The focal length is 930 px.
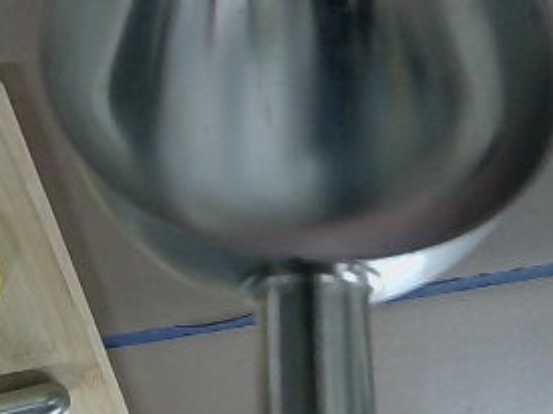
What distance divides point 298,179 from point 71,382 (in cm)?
39.6

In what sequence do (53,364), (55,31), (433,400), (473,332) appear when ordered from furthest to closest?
(433,400) → (473,332) → (53,364) → (55,31)

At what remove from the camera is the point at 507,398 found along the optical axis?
0.59m

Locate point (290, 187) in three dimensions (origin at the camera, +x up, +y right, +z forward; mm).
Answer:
(3, 2, 129)

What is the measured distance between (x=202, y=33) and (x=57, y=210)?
0.31 m

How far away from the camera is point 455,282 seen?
1.664 feet

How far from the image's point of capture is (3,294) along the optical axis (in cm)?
44.5

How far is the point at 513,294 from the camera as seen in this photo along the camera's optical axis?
52.1 cm

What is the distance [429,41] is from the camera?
137 mm

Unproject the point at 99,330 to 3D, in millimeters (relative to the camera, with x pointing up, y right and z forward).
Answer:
(-66, -94, 495)

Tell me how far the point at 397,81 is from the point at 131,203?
0.04 meters

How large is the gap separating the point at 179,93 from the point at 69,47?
24 mm

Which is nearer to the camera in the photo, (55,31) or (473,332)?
(55,31)

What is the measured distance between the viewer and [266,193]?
5.10 inches

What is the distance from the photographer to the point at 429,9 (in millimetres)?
139

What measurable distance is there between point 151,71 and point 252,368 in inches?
16.18

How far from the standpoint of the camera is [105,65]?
0.14 meters

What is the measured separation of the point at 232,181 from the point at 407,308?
399mm

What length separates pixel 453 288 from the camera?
1.676 ft

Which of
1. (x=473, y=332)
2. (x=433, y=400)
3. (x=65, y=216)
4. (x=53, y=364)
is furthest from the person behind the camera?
(x=433, y=400)

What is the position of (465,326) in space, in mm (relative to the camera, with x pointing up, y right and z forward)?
(-67, 106, 535)

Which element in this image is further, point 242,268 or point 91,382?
point 91,382

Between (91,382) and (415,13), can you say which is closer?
(415,13)
